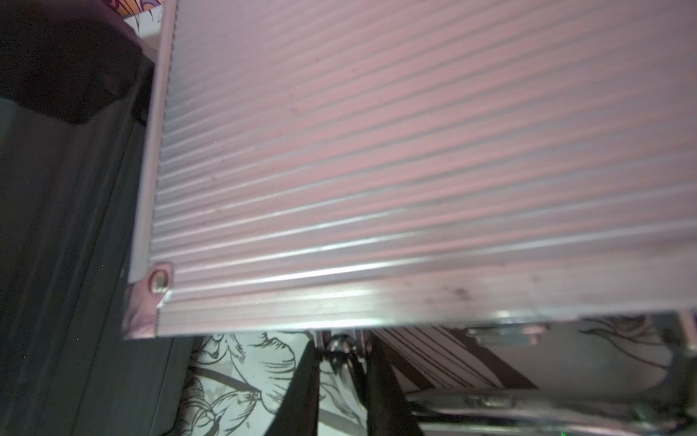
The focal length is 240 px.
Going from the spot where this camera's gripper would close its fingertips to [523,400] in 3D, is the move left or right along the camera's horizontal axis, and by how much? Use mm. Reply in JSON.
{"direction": "right", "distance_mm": 60}

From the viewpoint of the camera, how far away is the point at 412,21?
0.061 m

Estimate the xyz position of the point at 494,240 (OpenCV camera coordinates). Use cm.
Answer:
(2.7, 0.4, 4.3)

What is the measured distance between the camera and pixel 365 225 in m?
0.052

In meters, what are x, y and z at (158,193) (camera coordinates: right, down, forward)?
(-0.059, -0.006, 0.079)

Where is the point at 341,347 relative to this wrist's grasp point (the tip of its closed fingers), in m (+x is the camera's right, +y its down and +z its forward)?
(-0.001, -0.008, -0.011)

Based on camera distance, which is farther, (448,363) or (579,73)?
(448,363)

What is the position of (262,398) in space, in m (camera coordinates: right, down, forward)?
(-0.039, 0.084, 0.119)

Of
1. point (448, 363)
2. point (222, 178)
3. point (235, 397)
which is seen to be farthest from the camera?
point (235, 397)

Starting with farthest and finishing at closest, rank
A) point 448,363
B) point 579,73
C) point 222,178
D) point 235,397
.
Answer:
point 235,397, point 448,363, point 222,178, point 579,73

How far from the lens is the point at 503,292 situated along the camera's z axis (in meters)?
0.041

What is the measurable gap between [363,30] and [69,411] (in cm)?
15.0

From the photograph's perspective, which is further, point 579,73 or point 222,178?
point 222,178

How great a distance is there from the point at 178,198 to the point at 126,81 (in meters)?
0.055

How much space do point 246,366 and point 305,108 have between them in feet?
0.403

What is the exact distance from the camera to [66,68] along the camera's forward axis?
0.255 ft

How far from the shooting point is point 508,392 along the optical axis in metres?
0.085

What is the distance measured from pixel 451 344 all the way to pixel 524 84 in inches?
3.39

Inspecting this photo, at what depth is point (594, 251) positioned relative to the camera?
0.126 ft

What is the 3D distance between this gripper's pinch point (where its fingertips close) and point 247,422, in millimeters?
69

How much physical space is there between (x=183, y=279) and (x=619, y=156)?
9.7cm

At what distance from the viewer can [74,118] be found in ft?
0.265

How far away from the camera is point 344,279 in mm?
51

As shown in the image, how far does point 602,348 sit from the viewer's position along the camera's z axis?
0.081 m

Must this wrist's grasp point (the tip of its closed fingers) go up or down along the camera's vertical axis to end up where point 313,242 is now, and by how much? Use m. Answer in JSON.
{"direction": "up", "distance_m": 0.045}

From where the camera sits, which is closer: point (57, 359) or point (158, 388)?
point (57, 359)

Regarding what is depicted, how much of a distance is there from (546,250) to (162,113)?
0.117m
